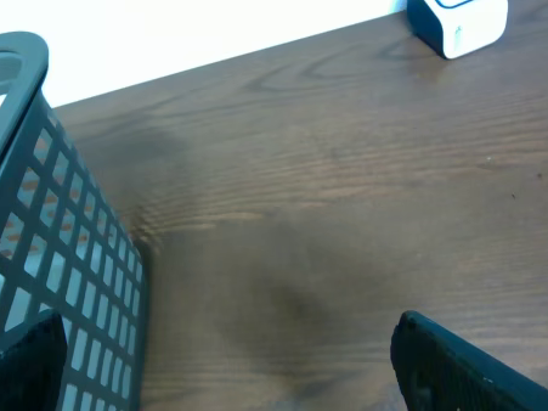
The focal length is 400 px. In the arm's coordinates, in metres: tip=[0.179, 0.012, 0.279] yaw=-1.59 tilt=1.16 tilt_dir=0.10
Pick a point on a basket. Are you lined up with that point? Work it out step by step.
Basket: pixel (21, 263)
Where the gripper would land if lowered straight down: below the image
Gap right in the image ≈ -0.139 m
Gap up in the image ≈ 0.076 m
Image right, in the arm's axes = (cos(yaw), sin(yaw)) = (cos(-1.59), sin(-1.59)) = (-0.019, -1.000)
Image up, in the arm's axes = (-sin(yaw), cos(yaw)) = (1.000, -0.019)
Move = gap right × image right + gap up × image up = -0.139 × (-0.019, -1.000) + 0.076 × (1.000, -0.019) = (0.079, 0.138) m
Goal = tip + move = (0.179, 0.012) + (0.079, 0.138) = (0.258, 0.150) m
Distance to move = √(0.079² + 0.138²) = 0.159 m
Lined up (within 0.02 m)? 0.159 ≥ 0.02, so no
